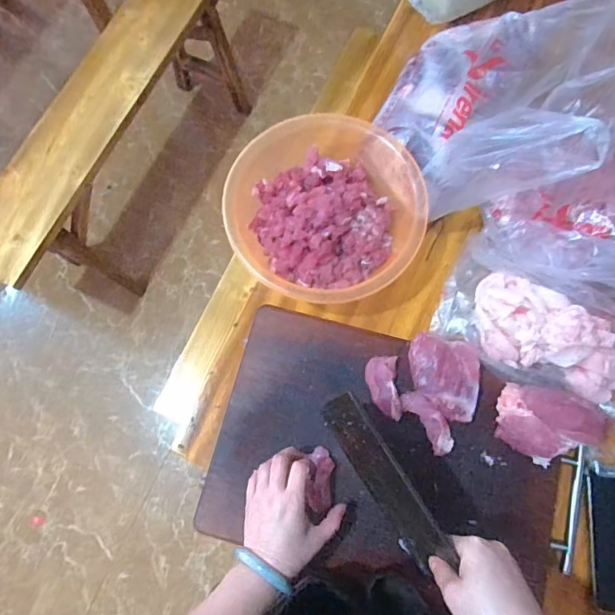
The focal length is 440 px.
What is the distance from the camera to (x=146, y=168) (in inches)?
54.57

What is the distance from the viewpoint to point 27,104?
4.534ft

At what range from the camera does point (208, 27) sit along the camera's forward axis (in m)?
1.12

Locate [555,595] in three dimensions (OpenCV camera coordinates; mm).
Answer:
(280, 326, 497)

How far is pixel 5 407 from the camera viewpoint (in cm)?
117.4

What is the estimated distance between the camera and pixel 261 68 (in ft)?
4.69

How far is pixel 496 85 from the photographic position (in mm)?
550

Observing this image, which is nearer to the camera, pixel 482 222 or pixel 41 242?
pixel 482 222

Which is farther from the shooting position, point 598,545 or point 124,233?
point 124,233

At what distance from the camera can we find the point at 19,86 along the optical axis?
1.37 m

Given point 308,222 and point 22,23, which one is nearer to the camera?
point 308,222

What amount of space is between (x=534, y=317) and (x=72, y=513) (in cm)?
118.8

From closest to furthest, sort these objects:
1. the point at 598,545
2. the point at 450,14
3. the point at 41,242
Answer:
the point at 598,545
the point at 450,14
the point at 41,242

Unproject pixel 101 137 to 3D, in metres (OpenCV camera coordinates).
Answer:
(-0.439, -0.362, 0.933)

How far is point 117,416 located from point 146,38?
3.119 ft

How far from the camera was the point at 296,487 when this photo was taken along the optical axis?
0.45m

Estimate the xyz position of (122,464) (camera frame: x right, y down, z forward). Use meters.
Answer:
(-0.491, 0.418, 1.168)

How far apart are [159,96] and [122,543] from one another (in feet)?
4.34

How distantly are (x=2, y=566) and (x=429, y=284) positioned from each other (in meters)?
1.25

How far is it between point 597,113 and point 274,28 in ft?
4.40

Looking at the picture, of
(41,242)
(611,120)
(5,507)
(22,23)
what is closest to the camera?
(611,120)

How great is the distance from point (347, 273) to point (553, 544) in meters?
0.40

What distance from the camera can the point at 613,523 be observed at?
50.4 cm
